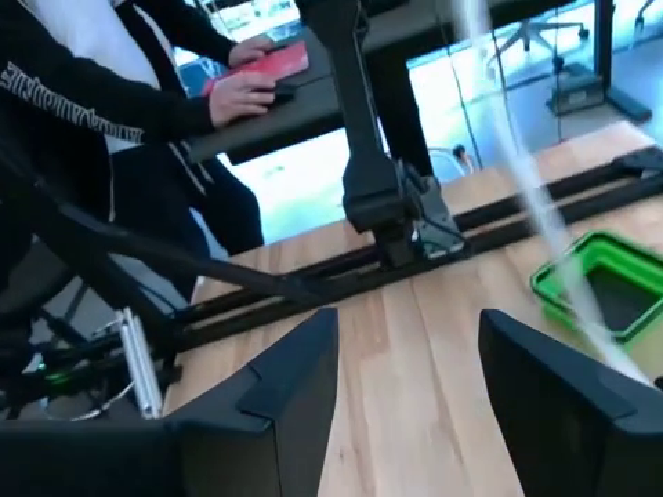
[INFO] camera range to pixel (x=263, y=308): 64 centimetres
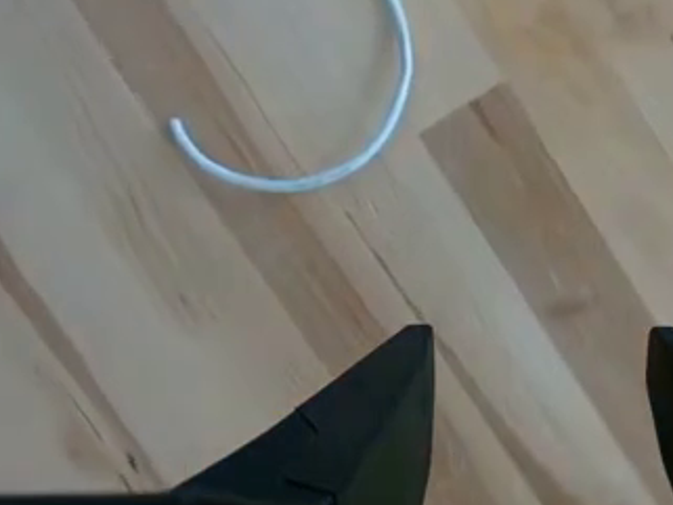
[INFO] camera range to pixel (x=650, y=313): 28 centimetres
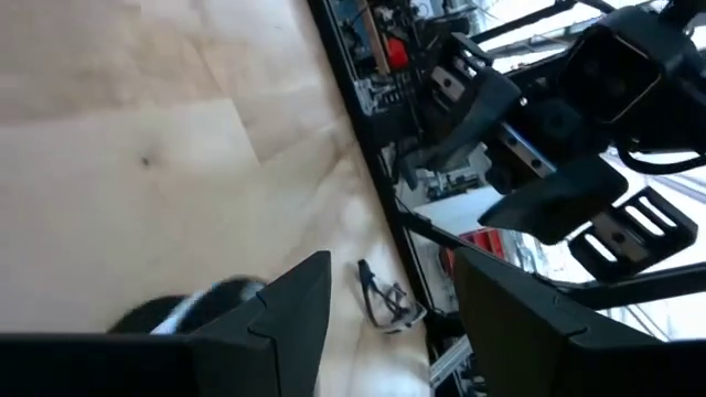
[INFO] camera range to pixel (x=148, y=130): 12 centimetres
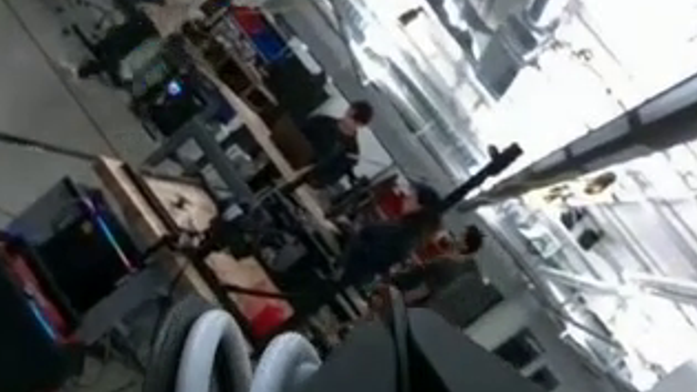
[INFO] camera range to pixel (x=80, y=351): 217 centimetres
